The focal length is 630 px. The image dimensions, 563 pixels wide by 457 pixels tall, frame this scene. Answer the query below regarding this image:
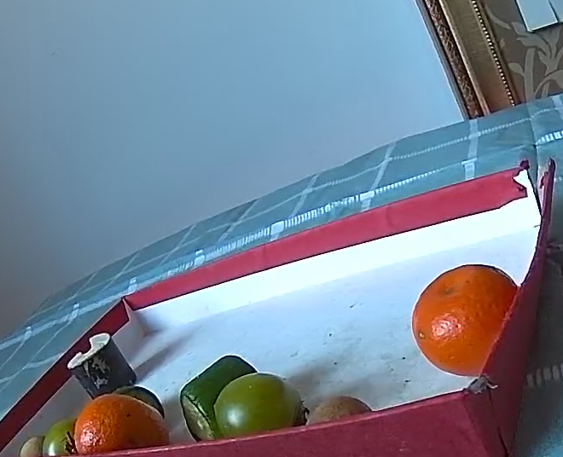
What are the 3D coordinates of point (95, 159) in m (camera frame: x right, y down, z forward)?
(-0.302, -0.119, 1.008)

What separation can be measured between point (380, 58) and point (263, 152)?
0.224 metres

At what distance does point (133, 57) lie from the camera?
0.958 meters

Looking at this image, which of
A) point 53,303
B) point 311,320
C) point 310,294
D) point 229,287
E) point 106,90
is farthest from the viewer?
point 106,90

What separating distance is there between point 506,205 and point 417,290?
0.223ft

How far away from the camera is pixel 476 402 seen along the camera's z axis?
0.169 meters

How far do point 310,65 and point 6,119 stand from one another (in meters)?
0.512

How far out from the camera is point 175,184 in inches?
39.55

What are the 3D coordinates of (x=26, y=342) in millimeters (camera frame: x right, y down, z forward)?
(-304, 119, 706)

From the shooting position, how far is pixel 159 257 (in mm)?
735

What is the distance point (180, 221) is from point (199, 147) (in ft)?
0.403

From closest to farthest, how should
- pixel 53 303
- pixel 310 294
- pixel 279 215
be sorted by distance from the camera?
pixel 310 294 → pixel 279 215 → pixel 53 303

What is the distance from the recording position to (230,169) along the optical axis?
38.88 inches

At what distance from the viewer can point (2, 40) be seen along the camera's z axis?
97.4 centimetres

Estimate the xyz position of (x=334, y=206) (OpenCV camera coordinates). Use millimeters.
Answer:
(45, -19, 553)

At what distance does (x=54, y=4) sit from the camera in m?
0.949

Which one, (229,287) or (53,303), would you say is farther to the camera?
(53,303)

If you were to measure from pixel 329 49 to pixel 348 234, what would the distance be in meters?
0.601

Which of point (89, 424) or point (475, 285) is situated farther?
point (89, 424)

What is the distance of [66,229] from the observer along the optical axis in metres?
1.047

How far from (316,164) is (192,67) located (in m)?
0.243

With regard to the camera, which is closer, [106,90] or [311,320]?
[311,320]

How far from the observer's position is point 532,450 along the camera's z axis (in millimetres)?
179
